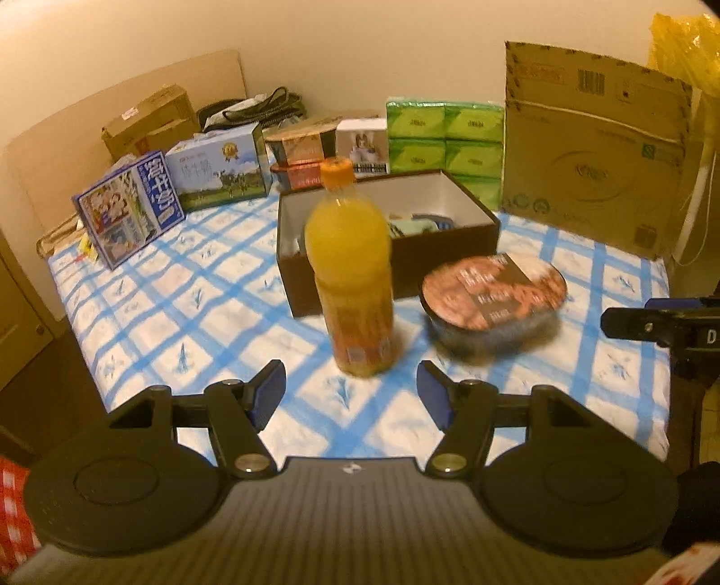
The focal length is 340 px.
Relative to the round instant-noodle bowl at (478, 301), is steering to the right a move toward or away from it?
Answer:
Toward
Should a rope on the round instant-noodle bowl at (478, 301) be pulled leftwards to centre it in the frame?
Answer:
Yes
